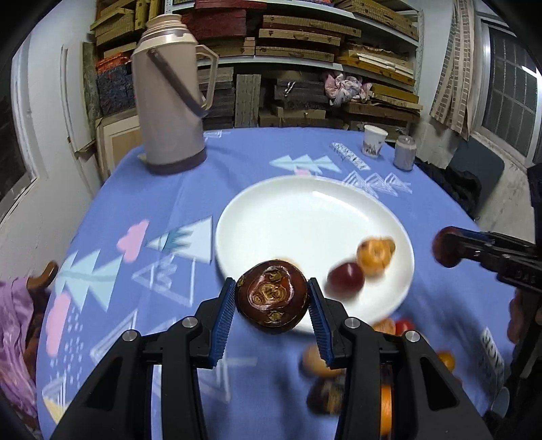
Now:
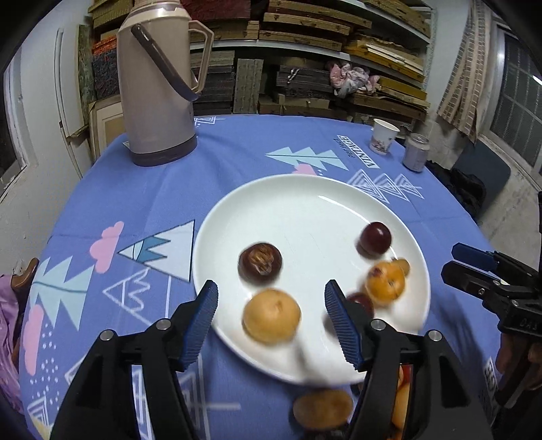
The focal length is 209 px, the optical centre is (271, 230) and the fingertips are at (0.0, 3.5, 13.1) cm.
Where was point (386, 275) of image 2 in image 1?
[372, 248]
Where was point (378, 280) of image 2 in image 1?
[366, 252]
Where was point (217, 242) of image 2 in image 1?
[232, 231]
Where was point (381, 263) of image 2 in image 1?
[368, 240]
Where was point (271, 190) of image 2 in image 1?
[275, 190]
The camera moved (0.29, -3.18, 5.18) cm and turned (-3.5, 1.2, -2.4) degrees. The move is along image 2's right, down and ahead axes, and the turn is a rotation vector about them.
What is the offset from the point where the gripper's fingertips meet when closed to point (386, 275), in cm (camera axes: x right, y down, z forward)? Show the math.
Match in image 1: (372, 248)
Lens distortion: too large to triangulate
Depth by eye ~ 17.4 cm
Right of the camera ~ 10.9 cm
Down from the camera ~ 4.3 cm
Offset = (right, down, depth) - fingertips = (10.9, 4.3, 17.4) - (0.0, 3.5, 13.1) = (10.9, 0.8, 4.3) cm
If I closed now, would that point be between the fingertips? no
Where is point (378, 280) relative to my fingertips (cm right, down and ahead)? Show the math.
Match in image 1: (366, 252)
Lens distortion: too large to triangulate
Depth by eye ~ 17.5 cm
Right of the camera ~ 10.1 cm
Down from the camera ~ 4.7 cm
Offset = (right, down, depth) - fingertips = (10.1, 4.7, 17.5) - (0.0, 3.5, 13.1) = (10.1, 1.2, 4.4) cm
If I closed now, would that point be between the fingertips? no
